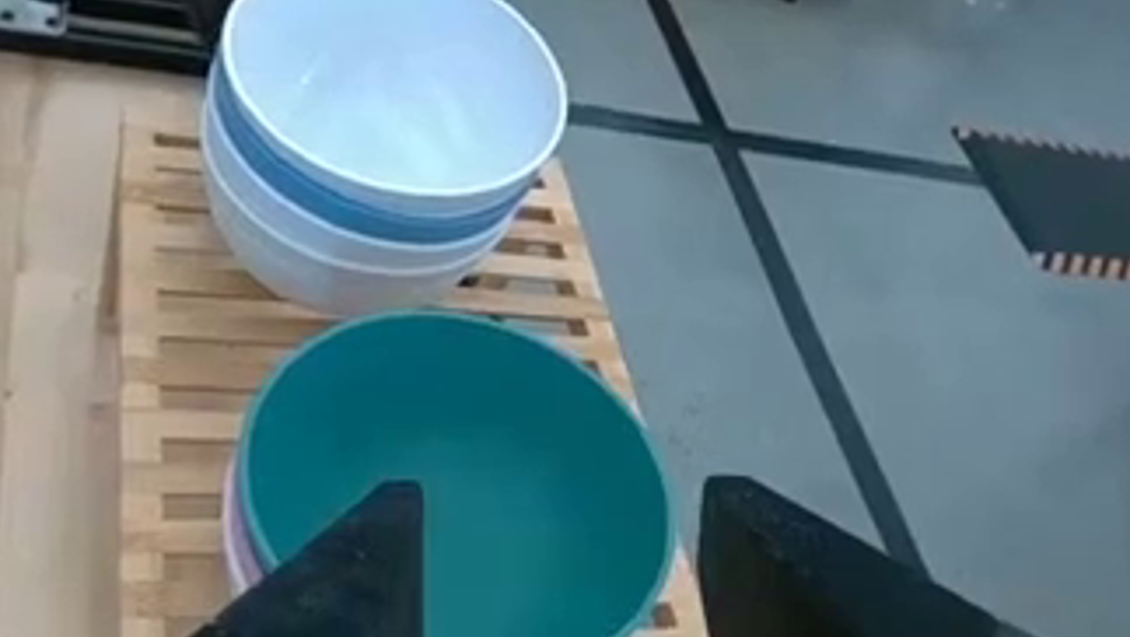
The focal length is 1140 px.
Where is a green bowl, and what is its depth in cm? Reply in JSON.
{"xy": [432, 397], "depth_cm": 43.6}
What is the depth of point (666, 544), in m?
0.373
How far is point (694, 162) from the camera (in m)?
2.503
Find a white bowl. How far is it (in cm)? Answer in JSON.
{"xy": [393, 75], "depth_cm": 54.2}
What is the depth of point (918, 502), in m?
2.061
